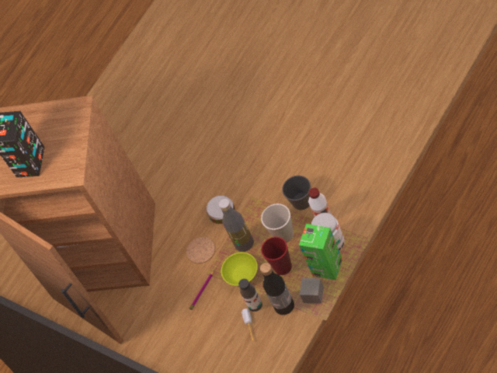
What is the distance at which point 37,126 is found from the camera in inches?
145.00

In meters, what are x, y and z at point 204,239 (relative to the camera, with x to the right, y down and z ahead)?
(-0.131, 0.159, 4.040)

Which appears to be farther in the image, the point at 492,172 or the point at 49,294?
the point at 492,172

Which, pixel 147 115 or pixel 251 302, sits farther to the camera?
pixel 147 115

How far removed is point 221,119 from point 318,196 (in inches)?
21.91

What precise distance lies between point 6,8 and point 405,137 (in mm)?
2575

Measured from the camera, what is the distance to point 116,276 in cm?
403.5

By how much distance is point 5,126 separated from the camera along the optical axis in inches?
137.03

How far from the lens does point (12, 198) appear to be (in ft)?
12.31

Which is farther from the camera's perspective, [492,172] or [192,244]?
[492,172]

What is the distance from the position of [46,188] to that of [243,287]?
2.046 ft

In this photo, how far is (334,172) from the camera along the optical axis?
4.06m

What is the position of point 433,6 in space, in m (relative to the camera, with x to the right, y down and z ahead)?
(0.589, -0.572, 4.294)

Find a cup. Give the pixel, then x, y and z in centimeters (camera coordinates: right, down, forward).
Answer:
(297, 191), at (14.7, 1.5, 403.6)

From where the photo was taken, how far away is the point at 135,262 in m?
3.90

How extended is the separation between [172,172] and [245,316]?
1.941ft

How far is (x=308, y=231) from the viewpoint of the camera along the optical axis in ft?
12.30

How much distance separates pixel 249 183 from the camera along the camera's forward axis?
411.1cm
